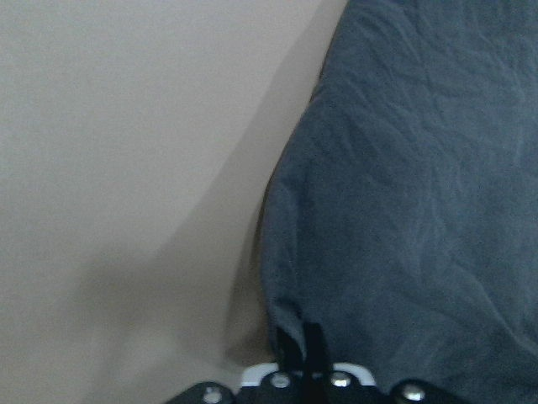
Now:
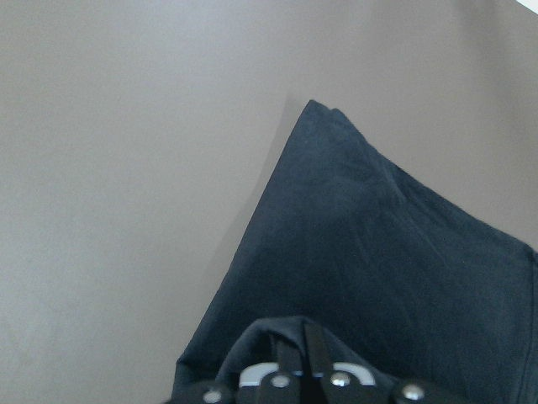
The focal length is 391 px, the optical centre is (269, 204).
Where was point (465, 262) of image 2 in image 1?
out of view
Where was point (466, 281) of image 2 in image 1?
out of view
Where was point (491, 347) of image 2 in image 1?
out of view
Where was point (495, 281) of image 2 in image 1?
out of view
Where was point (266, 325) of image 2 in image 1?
moved
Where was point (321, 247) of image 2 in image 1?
out of view
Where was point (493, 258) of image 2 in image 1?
out of view
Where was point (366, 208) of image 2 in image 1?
out of view
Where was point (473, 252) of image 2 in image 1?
out of view
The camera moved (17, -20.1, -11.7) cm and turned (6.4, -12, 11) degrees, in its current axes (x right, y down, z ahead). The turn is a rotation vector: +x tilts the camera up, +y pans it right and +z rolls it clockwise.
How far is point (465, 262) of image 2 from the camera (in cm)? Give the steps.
Match in image 1: out of view, so can't triangulate
Depth by eye ≈ 35.3 cm
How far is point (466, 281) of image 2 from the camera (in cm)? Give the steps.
Match in image 1: out of view, so can't triangulate
Depth by eye ≈ 34.4 cm
